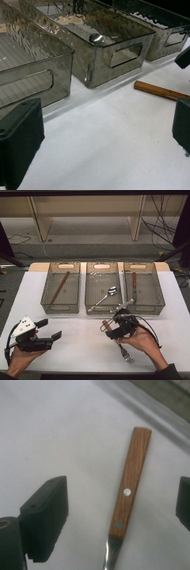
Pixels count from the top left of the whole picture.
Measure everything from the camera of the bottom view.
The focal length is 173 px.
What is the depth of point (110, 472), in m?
0.160
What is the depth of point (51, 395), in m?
0.186
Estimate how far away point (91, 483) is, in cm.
15.9
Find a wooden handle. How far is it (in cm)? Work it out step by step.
Pixel: (131, 473)
Edges: (115, 538), (143, 428)
Span in the image = √((143 − 115)² + (538 − 428)²) = 114 px
Actual span ≈ 9.7 cm
Distance from the camera = focal length × actual span / span in the image = 173 × 9.7 / 114 = 14.7 cm
